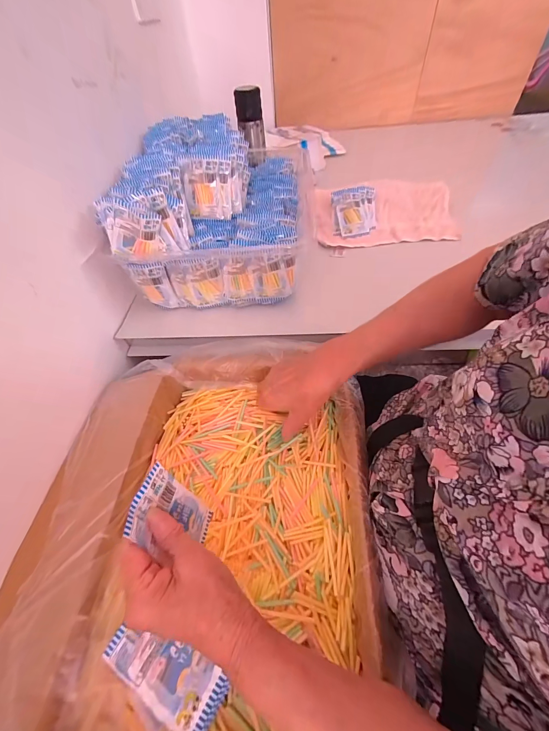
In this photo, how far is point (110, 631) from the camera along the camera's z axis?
281 millimetres

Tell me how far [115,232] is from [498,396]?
49.9 cm

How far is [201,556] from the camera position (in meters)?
0.233

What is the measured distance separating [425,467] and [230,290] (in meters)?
0.388

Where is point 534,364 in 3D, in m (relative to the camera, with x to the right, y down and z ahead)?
(0.173, -0.001, 0.196)

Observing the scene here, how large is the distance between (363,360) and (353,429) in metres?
0.093

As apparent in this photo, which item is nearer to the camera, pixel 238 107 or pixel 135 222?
pixel 135 222

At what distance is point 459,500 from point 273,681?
0.576 ft

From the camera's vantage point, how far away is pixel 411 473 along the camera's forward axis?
29.4 centimetres

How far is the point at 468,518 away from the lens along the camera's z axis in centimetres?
20.7

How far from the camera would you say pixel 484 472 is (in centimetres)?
21.5

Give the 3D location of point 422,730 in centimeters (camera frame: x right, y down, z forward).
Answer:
(9.7, 23.9, 19.2)

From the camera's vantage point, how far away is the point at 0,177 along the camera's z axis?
2.688ft

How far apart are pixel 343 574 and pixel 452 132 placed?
1.606m

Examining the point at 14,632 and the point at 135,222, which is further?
the point at 135,222

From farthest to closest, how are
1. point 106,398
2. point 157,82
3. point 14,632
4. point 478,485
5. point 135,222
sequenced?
point 157,82
point 106,398
point 135,222
point 14,632
point 478,485

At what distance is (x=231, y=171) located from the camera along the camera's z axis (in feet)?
1.707

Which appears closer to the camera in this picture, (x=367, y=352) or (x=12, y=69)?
(x=367, y=352)

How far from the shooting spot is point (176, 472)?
397 millimetres

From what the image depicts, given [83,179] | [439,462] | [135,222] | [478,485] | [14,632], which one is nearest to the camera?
[478,485]

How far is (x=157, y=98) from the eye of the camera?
1.106 metres

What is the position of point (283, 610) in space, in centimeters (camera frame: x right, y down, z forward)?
(0.9, 24.2, 29.0)

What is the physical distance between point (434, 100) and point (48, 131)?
1.368 metres
